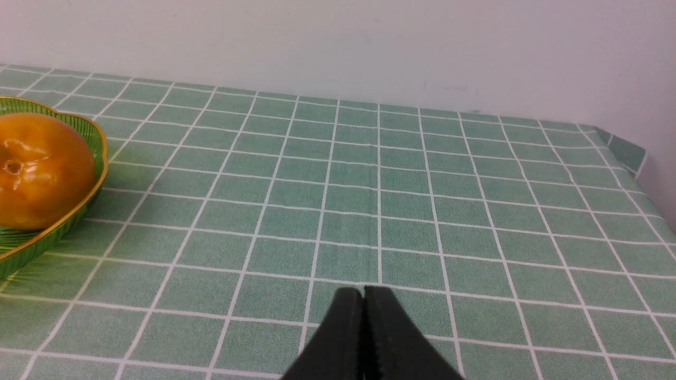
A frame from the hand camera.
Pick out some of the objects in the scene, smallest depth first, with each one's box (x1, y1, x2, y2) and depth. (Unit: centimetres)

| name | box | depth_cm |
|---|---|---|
| green bowl | [0, 96, 109, 280] | 26.8 |
| orange tomato | [0, 113, 96, 230] | 29.6 |

